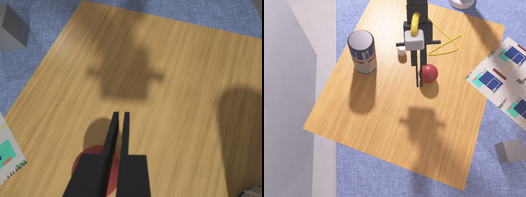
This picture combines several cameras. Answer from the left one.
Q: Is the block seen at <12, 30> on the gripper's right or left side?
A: left
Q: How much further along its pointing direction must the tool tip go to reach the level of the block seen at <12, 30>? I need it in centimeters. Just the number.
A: 13.4
